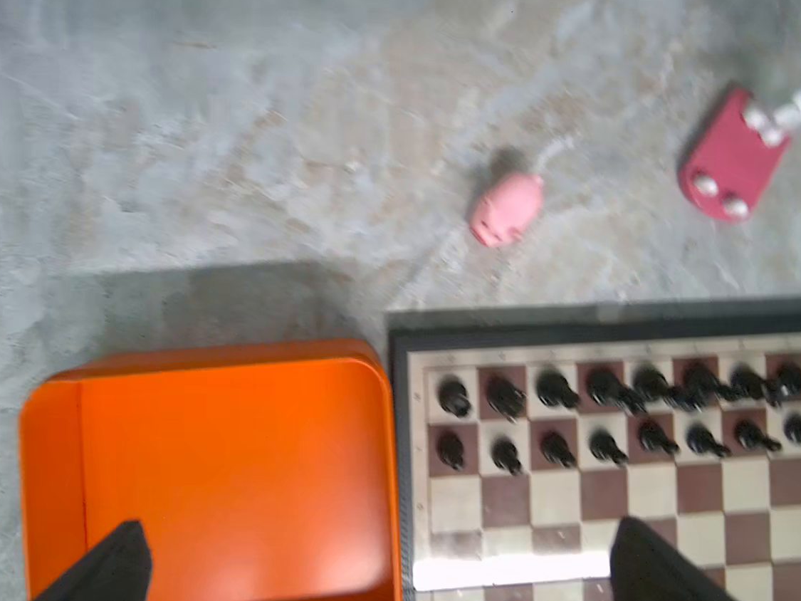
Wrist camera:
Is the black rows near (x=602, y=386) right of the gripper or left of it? Right
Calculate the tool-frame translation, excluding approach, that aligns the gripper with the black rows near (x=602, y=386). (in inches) Right 5.4 in, down 4.1 in
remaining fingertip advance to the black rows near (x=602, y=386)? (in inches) 6.5 in
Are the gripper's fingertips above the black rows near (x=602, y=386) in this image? No
